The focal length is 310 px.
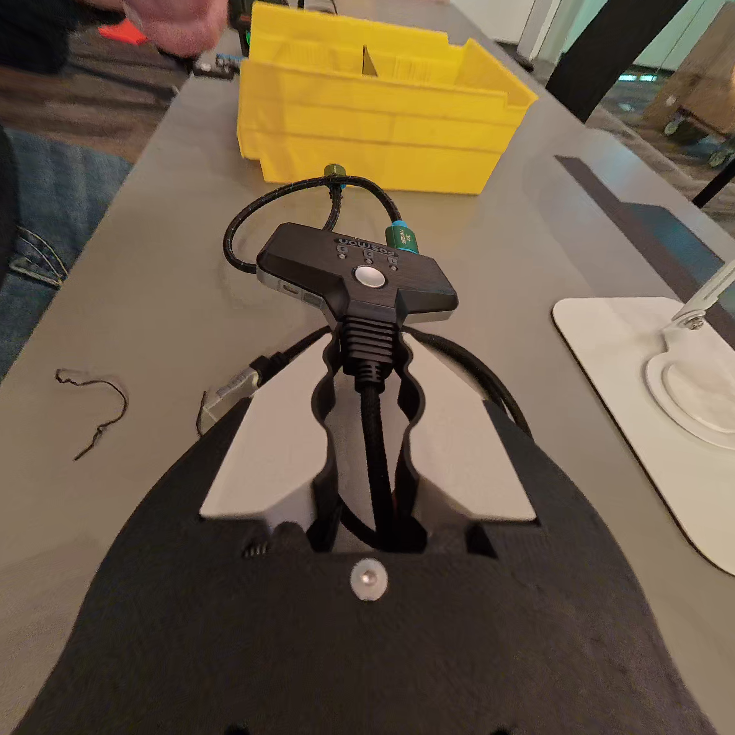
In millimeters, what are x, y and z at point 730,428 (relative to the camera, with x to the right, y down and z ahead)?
(270, 46, 229)

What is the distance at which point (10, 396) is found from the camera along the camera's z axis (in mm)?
184

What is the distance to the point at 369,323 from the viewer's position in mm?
131

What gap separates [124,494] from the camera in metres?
0.165

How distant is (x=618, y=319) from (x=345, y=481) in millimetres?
296

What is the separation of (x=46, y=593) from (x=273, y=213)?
0.320m

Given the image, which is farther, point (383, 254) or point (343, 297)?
point (383, 254)

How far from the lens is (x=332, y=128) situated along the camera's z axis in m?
0.308

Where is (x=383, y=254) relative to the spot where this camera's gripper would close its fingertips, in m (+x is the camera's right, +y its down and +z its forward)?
(0.008, -0.044, 0.008)

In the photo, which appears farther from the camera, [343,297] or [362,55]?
[362,55]

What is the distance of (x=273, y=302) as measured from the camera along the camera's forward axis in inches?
9.94

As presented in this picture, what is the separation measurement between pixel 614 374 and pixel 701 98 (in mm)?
4116

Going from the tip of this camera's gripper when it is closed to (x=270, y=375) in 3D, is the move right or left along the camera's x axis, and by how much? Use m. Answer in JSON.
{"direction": "left", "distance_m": 0.065}

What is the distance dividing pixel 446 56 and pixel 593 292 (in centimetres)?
38.3

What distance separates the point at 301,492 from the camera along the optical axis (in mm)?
67

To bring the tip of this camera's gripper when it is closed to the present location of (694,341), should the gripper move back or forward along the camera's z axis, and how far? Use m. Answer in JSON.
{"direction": "forward", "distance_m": 0.132}

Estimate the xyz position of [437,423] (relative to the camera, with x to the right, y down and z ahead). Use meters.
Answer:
(0.019, 0.015, 0.085)

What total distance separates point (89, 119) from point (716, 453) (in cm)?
274.6

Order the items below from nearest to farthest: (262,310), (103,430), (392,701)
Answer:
(392,701), (103,430), (262,310)

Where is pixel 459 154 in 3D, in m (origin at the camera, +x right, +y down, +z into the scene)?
(0.102, -0.238, 0.344)

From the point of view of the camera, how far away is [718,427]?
0.749 ft

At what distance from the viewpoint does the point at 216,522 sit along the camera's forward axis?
6.1 centimetres

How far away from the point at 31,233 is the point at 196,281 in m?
0.148

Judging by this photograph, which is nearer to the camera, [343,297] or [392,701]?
[392,701]

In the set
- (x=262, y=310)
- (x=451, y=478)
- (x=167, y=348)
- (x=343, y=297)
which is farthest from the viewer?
(x=262, y=310)

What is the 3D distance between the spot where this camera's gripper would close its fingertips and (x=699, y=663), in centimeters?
23.7

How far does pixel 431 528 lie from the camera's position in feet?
0.239
